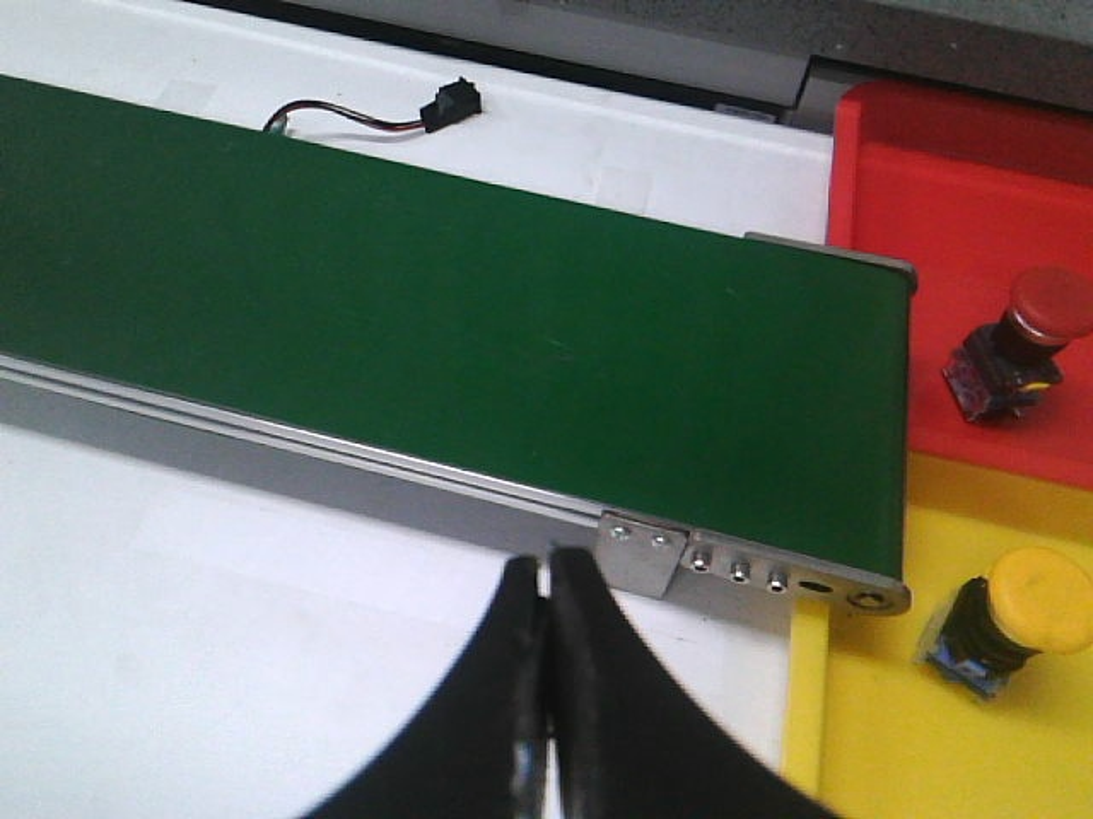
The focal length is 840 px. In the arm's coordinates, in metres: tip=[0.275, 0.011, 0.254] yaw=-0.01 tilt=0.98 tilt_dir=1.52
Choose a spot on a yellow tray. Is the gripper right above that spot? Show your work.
Yellow tray: at (885, 741)
Going straight down, the gripper lands: below the picture
Offset right in the picture ~ 0.143 m
Offset up in the picture ~ 0.039 m
Picture right, in the arm's axes = (cos(yaw), sin(yaw)) = (cos(-0.01), sin(-0.01)) = (1.000, -0.010)
Picture up, in the arm's axes = (-sin(yaw), cos(yaw)) = (0.010, 1.000)
Move = offset right * picture right + offset up * picture up = 0.143 * (1.000, -0.010) + 0.039 * (0.010, 1.000) = (0.143, 0.038) m
Goal = tip + move = (0.275, 0.011) + (0.143, 0.038) = (0.418, 0.049) m
Distance to move = sqrt(0.143**2 + 0.038**2) = 0.148 m
Lined up (within 0.02 m)? 0.148 >= 0.02, so no
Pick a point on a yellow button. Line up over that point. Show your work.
Yellow button: at (1037, 589)
Going straight down, the gripper lands: below the picture
Offset right in the picture ~ 0.176 m
Offset up in the picture ~ 0.073 m
Picture right, in the arm's axes = (cos(yaw), sin(yaw)) = (cos(-0.01), sin(-0.01)) = (1.000, -0.010)
Picture up, in the arm's axes = (-sin(yaw), cos(yaw)) = (0.010, 1.000)
Move = offset right * picture right + offset up * picture up = 0.176 * (1.000, -0.010) + 0.073 * (0.010, 1.000) = (0.177, 0.071) m
Goal = tip + move = (0.275, 0.011) + (0.177, 0.071) = (0.452, 0.082) m
Distance to move = sqrt(0.177**2 + 0.071**2) = 0.191 m
Lined up before the move (within 0.02 m)? 0.191 >= 0.02, so no
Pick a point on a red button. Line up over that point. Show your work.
Red button: at (1049, 297)
Going straight down, the gripper lands: below the picture
Offset right in the picture ~ 0.221 m
Offset up in the picture ~ 0.200 m
Picture right, in the arm's axes = (cos(yaw), sin(yaw)) = (cos(-0.01), sin(-0.01)) = (1.000, -0.010)
Picture up, in the arm's axes = (-sin(yaw), cos(yaw)) = (0.010, 1.000)
Move = offset right * picture right + offset up * picture up = 0.221 * (1.000, -0.010) + 0.200 * (0.010, 1.000) = (0.223, 0.198) m
Goal = tip + move = (0.275, 0.011) + (0.223, 0.198) = (0.498, 0.209) m
Distance to move = sqrt(0.223**2 + 0.198**2) = 0.298 m
Lined up before the move (within 0.02 m)? 0.298 >= 0.02, so no
